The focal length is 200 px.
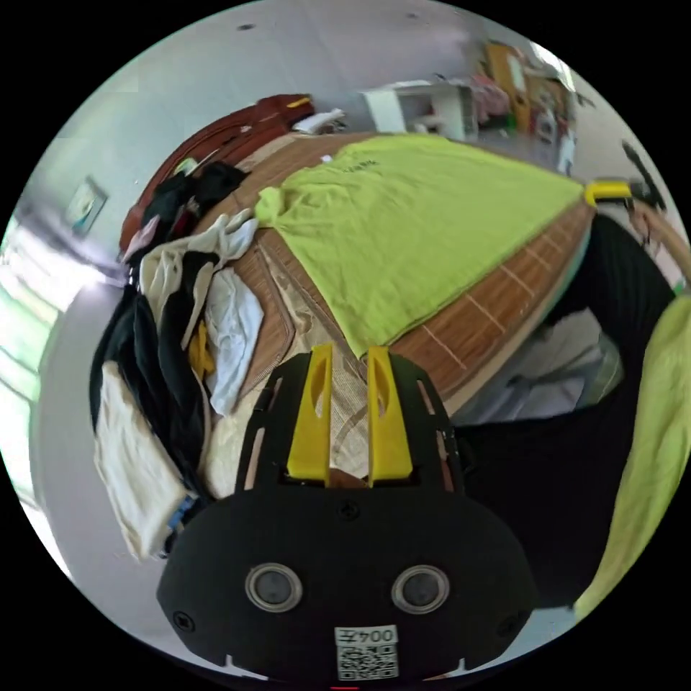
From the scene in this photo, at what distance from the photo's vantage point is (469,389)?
0.198 metres

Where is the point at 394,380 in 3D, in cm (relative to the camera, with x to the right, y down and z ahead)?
(2.2, 1.3, 9.5)

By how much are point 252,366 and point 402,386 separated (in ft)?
1.035

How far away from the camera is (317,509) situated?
45 millimetres

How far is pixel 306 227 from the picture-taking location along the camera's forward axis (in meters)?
0.432

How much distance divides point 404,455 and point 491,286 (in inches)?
9.99

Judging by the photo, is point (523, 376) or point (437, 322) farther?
point (523, 376)

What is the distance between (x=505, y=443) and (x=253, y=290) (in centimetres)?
53.3

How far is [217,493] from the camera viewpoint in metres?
0.251

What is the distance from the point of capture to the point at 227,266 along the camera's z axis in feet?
1.679

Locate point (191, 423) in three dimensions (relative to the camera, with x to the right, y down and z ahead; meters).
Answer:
(-0.305, 0.139, 0.311)

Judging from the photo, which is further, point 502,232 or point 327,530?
point 502,232

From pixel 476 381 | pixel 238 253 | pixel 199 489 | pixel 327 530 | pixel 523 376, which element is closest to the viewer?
pixel 327 530

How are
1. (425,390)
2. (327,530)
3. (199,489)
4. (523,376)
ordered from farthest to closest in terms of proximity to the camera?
1. (523,376)
2. (199,489)
3. (425,390)
4. (327,530)

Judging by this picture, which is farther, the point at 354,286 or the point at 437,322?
the point at 354,286

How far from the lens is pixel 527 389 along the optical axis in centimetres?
51.9

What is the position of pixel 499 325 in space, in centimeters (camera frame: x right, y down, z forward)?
(17.7, -3.1, 19.8)

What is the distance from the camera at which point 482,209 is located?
0.274 m

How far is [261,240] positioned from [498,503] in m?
0.715

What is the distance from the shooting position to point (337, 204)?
437 mm

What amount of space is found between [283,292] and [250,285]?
12.8cm

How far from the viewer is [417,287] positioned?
0.858 feet

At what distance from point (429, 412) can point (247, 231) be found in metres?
0.640
